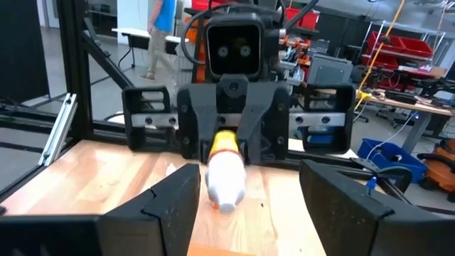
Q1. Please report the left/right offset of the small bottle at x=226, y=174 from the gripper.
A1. It's 1.2cm left.

